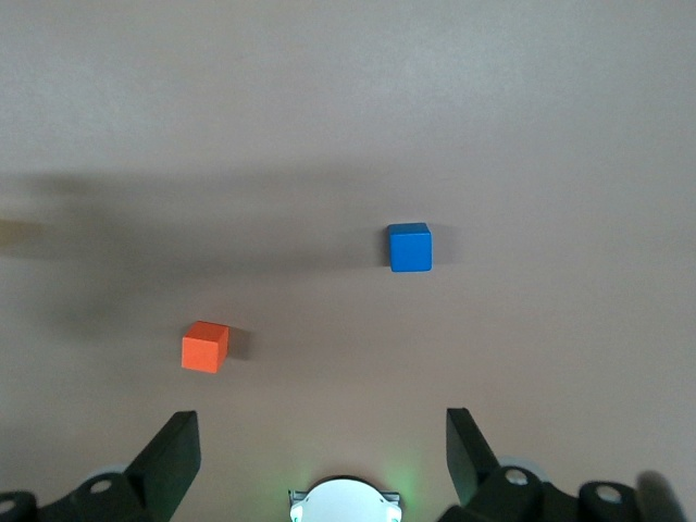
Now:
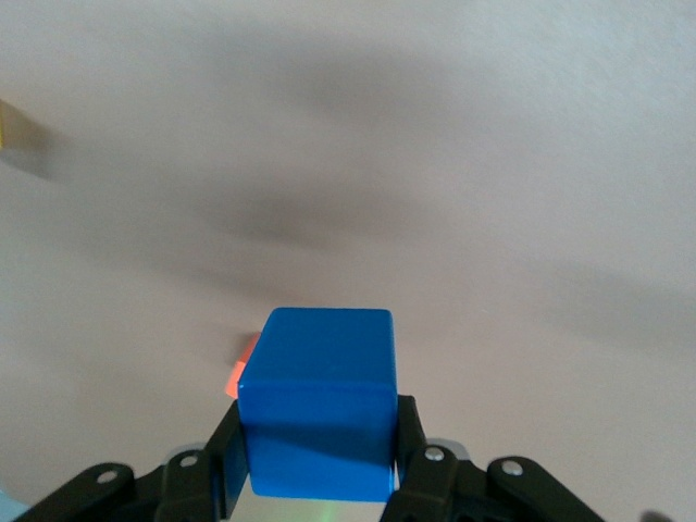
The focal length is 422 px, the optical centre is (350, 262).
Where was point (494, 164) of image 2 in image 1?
[291, 155]
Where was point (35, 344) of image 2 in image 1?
[37, 400]
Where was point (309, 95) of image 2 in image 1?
[174, 150]
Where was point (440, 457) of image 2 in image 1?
on the gripper
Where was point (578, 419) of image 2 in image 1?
[420, 302]
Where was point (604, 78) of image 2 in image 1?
[324, 91]
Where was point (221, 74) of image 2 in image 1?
[119, 155]
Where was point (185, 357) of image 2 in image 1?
[152, 363]
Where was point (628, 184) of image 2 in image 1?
[365, 141]
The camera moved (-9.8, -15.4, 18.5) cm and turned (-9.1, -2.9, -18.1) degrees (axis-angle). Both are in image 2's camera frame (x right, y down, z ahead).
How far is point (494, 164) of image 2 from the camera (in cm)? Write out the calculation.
Match in image 1: (291, 155)
Lens distortion: small
Corrected for the turn = (291, 155) rotated by (9.1, 2.9, 18.1) degrees = (358, 71)
Parallax in x = 358 − 494 = -136 px
Pixels from centre = 358 − 350 = 8 px
Depth = (focal length × move right − pixels from centre × move ahead) ÷ parallax = (422 × (-9.8) − 8 × 18.5) ÷ (-136) = (-4135.6 − 148) ÷ (-136) = -4283.6 ÷ (-136) = 31.5 cm
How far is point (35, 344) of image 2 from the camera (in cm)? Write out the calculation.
Match in image 1: (37, 400)
Lens distortion: small
Corrected for the turn = (37, 400) rotated by (9.1, 2.9, 18.1) degrees = (59, 233)
Parallax in y = 233 − 344 = -111 px
Pixels from centre = 233 − 262 = -29 px
Depth = (focal length × move down − pixels from centre × move ahead) ÷ parallax = (422 × (-15.4) − (-29) × 18.5) ÷ (-111) = (-6498.8 − (-536.5)) ÷ (-111) = -5962.3 ÷ (-111) = 53.7 cm
